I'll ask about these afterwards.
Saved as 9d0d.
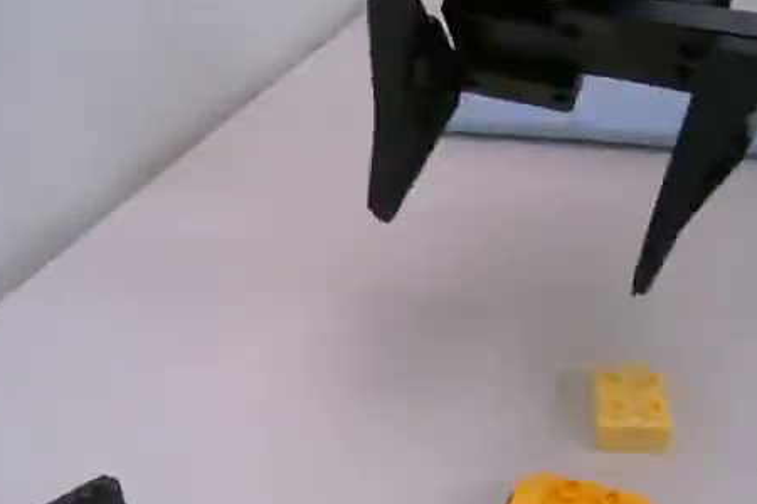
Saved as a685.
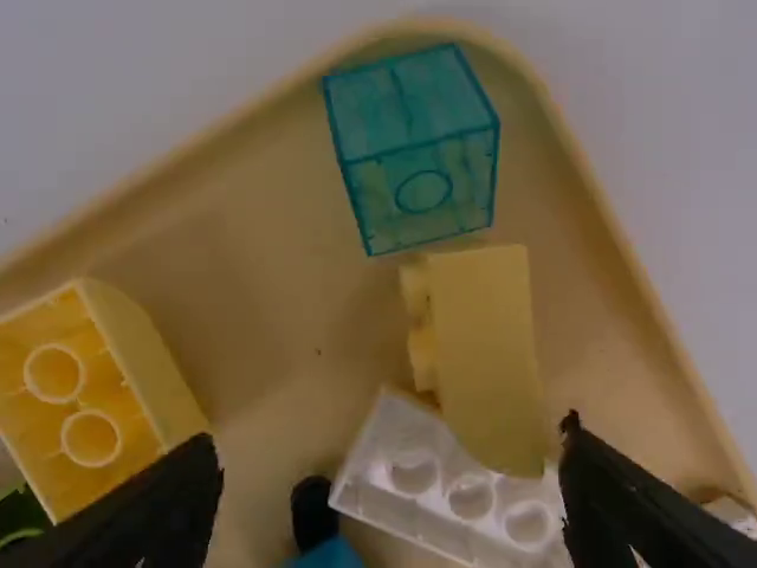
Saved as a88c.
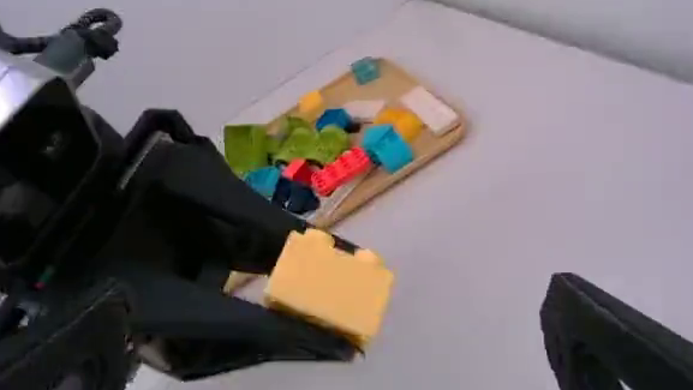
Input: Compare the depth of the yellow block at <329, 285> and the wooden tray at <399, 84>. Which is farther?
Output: wooden tray
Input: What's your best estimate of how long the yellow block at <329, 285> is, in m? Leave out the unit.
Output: 0.033
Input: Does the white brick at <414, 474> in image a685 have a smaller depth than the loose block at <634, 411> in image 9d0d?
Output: Yep.
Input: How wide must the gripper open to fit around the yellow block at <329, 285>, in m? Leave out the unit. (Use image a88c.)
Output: 0.021
